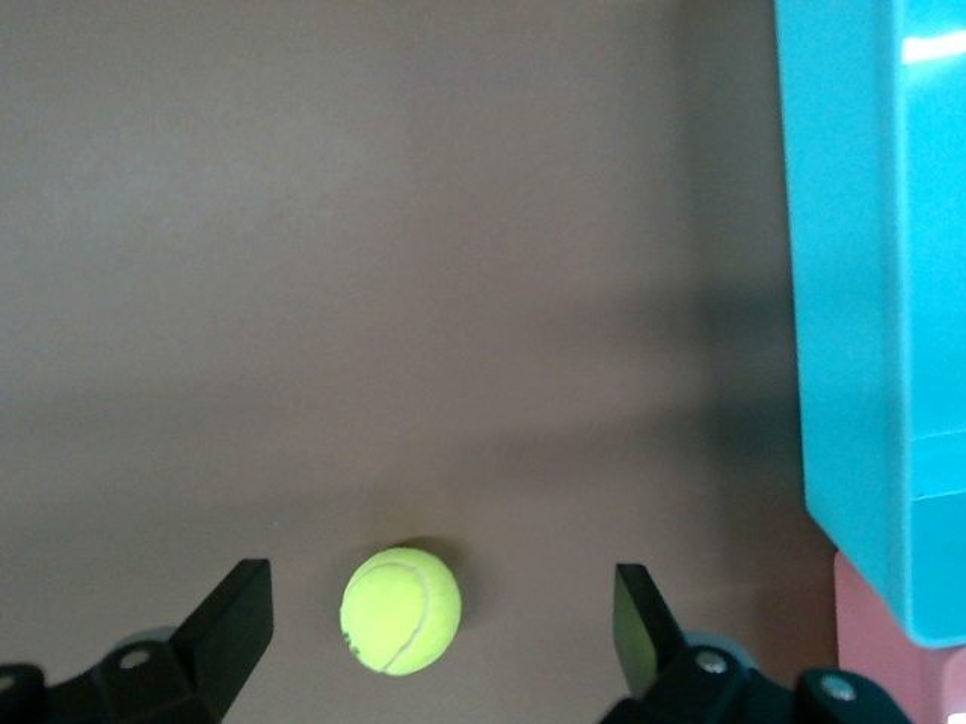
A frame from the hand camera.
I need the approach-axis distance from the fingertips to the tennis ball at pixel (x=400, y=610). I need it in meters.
0.124 meters.

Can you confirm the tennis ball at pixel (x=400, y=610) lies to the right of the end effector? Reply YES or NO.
NO.

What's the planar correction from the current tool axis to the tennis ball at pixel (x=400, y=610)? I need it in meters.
0.032 meters left, 0.080 meters down.

